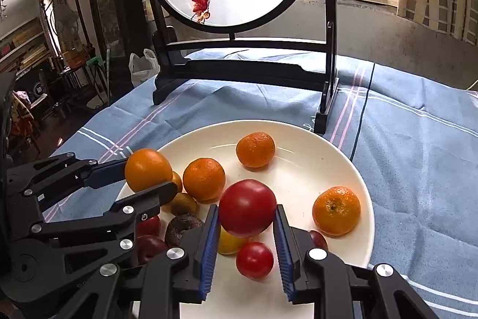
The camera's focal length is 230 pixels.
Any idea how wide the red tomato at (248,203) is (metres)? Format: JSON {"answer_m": 0.029}
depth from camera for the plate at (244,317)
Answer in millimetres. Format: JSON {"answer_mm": 143}
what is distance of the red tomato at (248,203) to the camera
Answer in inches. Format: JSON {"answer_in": 4.2}
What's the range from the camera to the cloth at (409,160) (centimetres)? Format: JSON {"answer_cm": 24.2}
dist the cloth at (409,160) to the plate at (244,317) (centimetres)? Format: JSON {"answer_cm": 26.7}
